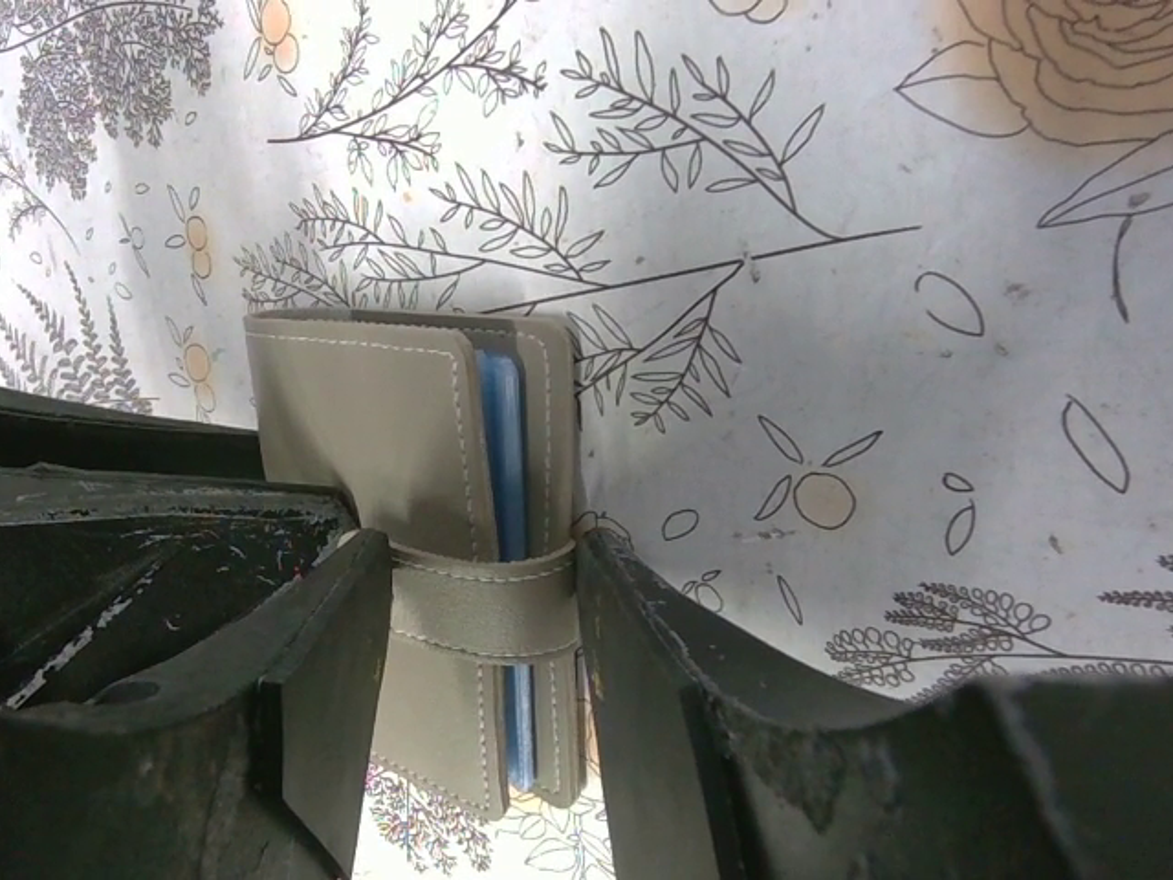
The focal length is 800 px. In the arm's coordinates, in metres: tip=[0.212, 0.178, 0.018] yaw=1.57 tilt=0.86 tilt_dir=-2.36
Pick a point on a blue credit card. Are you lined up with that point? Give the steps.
Blue credit card: pixel (499, 367)
Spot straight below the gripper: (483, 546)
Error right in the picture ≈ 0.001 m
Error up in the picture ≈ 0.034 m
Picture right, in the arm's axes = (cos(yaw), sin(yaw)) = (cos(1.57), sin(1.57)) = (0.001, 1.000)
Picture up, in the arm's axes = (-sin(yaw), cos(yaw)) = (-1.000, 0.001)
Move = error right × picture right + error up × picture up = 0.001 × (0.001, 1.000) + 0.034 × (-1.000, 0.001) = (-0.034, 0.001) m
Goal = tip + move = (0.212, 0.178) + (-0.034, 0.001) = (0.178, 0.179) m
Length of the move = √((-0.034)² + 0.001²) = 0.034 m
Lined up (within 0.02 m)? 0.034 ≥ 0.02, so no
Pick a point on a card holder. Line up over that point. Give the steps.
Card holder: pixel (363, 374)
Spot straight below the gripper: (483, 546)
Error right in the picture ≈ -0.025 m
Error up in the picture ≈ 0.031 m
Picture right, in the arm's axes = (cos(yaw), sin(yaw)) = (cos(1.57), sin(1.57)) = (0.001, 1.000)
Picture up, in the arm's axes = (-sin(yaw), cos(yaw)) = (-1.000, 0.001)
Move = error right × picture right + error up × picture up = -0.025 × (0.001, 1.000) + 0.031 × (-1.000, 0.001) = (-0.031, -0.025) m
Goal = tip + move = (0.212, 0.178) + (-0.031, -0.025) = (0.181, 0.153) m
Length of the move = √((-0.031)² + (-0.025)²) = 0.040 m
Lined up already (within 0.02 m)? 0.040 ≥ 0.02, so no
